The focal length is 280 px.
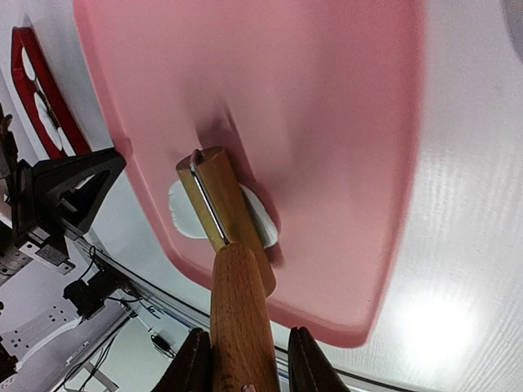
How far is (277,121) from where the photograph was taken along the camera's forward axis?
13.1 centimetres

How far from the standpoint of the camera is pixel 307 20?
0.307 feet

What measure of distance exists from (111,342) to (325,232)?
0.926 m

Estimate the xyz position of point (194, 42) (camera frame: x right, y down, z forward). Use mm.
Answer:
(-32, -79, 128)

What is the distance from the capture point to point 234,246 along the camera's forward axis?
143mm

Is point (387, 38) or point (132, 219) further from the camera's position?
point (132, 219)

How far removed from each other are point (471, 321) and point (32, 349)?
0.616 m

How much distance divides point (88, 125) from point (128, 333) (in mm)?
935

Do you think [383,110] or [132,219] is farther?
[132,219]

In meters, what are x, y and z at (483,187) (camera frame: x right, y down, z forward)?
(0.093, -0.004, 0.089)

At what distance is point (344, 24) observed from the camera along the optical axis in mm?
87

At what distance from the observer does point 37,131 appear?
1.187 feet

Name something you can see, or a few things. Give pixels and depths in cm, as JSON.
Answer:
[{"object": "dough", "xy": [183, 215], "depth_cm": 20.0}]

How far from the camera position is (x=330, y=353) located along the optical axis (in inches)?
9.79

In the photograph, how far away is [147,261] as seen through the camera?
0.410 m

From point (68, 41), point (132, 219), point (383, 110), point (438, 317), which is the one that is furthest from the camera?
point (132, 219)

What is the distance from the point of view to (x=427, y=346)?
16.3 cm

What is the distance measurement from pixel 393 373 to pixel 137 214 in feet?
1.067
